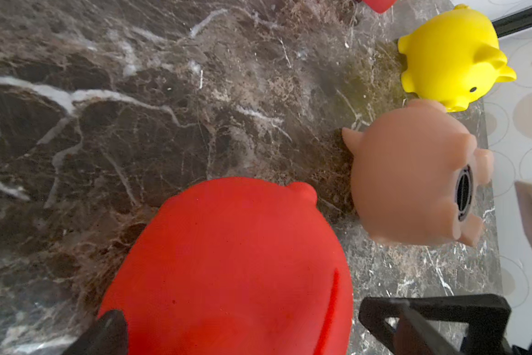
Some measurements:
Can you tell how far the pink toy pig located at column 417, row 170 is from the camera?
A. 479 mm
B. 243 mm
B.
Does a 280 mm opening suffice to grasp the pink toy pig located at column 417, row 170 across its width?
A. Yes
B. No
A.
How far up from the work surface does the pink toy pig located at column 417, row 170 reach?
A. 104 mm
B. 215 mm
A.
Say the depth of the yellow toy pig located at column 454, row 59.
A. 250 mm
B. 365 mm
B.
